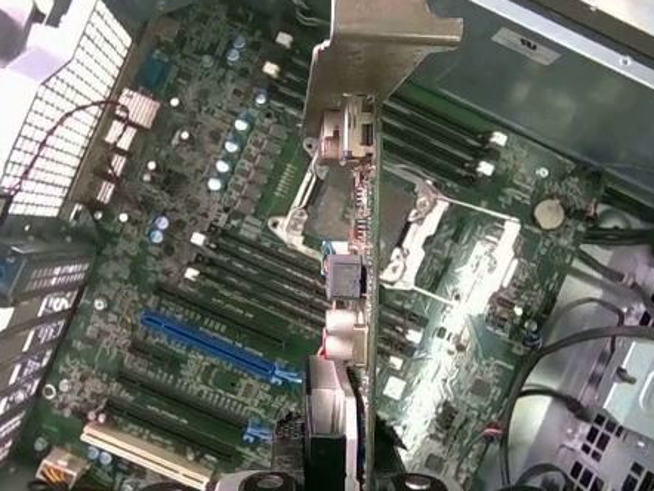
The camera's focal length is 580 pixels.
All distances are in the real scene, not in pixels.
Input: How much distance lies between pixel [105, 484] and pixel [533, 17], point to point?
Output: 362mm
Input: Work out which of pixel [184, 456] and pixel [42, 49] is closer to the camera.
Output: pixel [42, 49]
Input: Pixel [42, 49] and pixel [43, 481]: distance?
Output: 269mm
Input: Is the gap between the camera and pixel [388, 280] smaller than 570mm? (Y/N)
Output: Y
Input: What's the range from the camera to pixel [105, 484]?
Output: 371mm
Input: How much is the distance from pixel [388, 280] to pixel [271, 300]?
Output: 76mm
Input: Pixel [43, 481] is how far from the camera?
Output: 358mm
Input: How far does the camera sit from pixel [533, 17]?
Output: 234mm
